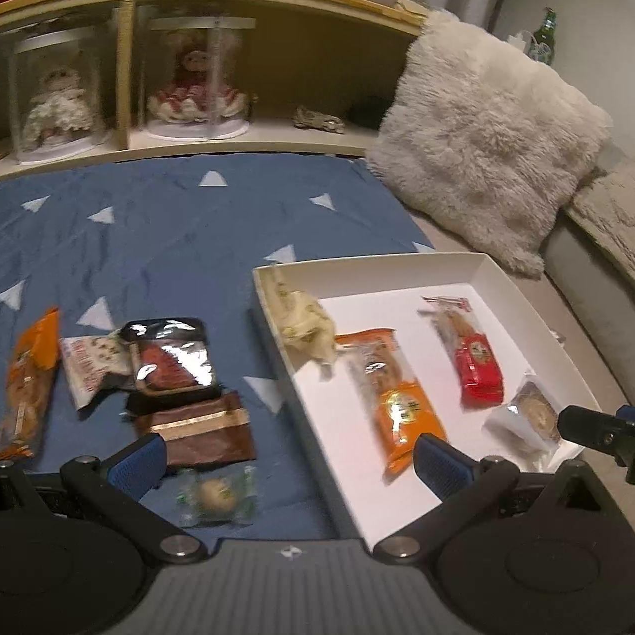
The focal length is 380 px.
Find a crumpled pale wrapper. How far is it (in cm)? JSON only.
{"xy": [306, 324], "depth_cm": 30.2}
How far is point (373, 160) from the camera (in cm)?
55.1
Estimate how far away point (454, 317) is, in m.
0.371
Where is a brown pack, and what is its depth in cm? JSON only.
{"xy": [205, 430], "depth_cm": 27.1}
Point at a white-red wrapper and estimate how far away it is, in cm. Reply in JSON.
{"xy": [89, 364], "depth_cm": 26.5}
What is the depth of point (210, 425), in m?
0.273
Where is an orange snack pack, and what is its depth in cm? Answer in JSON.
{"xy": [396, 394], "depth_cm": 29.5}
